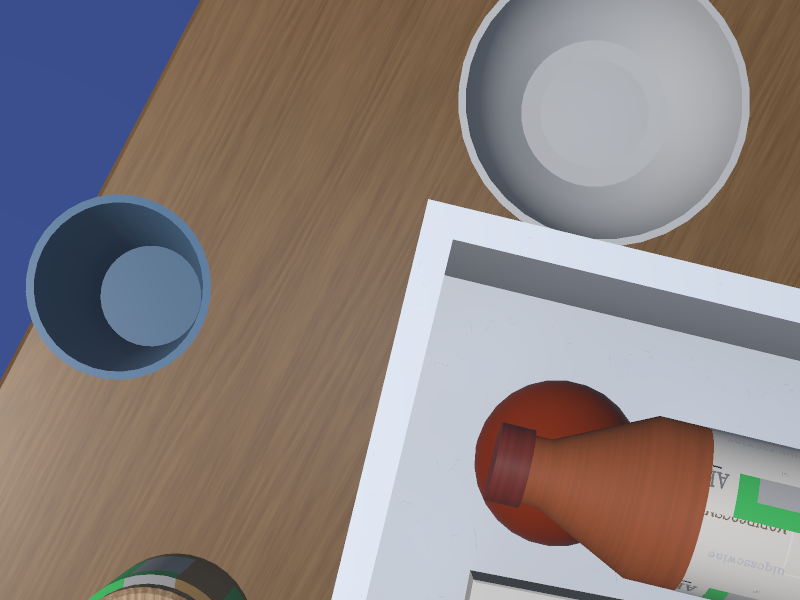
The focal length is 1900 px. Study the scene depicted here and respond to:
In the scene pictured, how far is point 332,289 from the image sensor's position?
2.641ft

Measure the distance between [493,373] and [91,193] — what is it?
954 millimetres

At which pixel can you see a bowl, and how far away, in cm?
(604, 112), 80.3 cm

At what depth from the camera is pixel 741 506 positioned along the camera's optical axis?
0.68m

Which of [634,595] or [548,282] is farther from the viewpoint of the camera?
[634,595]

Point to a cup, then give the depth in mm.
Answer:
(118, 286), 801 mm

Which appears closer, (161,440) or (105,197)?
(105,197)

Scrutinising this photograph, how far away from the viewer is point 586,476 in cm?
69.3

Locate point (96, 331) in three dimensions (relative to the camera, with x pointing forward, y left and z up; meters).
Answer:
(0.774, 0.124, -0.013)

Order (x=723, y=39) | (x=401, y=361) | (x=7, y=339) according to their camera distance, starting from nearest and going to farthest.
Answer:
(x=401, y=361), (x=723, y=39), (x=7, y=339)

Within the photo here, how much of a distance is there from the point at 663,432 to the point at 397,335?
15.2 cm

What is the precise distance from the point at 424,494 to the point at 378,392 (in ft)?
0.15

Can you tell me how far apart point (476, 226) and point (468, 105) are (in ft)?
0.63

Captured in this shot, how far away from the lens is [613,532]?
690 mm

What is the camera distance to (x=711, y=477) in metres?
0.68

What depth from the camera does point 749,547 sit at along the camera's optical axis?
2.235 ft

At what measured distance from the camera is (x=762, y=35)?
80.9 centimetres

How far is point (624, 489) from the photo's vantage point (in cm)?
68.6

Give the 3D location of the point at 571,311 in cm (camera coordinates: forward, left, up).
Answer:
(80.1, -7.2, -0.5)
